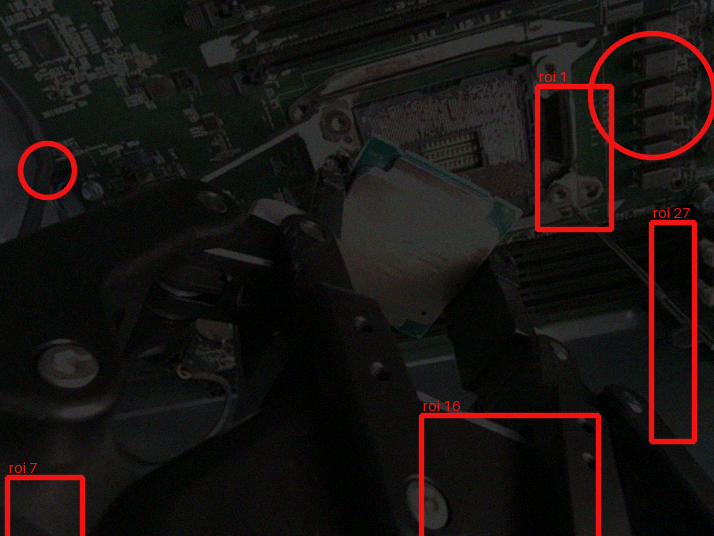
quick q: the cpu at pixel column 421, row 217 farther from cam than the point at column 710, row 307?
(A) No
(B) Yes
(A) No
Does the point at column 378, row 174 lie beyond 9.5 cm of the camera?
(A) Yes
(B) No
(A) Yes
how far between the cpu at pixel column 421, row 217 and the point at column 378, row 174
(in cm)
1.6 cm.
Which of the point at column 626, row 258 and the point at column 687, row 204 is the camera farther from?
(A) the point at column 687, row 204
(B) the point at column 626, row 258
(A) the point at column 687, row 204
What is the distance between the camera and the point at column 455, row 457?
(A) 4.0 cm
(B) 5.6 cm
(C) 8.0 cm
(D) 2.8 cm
(C) 8.0 cm
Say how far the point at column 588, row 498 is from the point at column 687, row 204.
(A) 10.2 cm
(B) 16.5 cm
(B) 16.5 cm
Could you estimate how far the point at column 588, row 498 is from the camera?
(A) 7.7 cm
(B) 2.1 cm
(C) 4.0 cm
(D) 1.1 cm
(A) 7.7 cm
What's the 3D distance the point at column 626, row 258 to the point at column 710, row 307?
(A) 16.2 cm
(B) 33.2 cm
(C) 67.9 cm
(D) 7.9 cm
(D) 7.9 cm
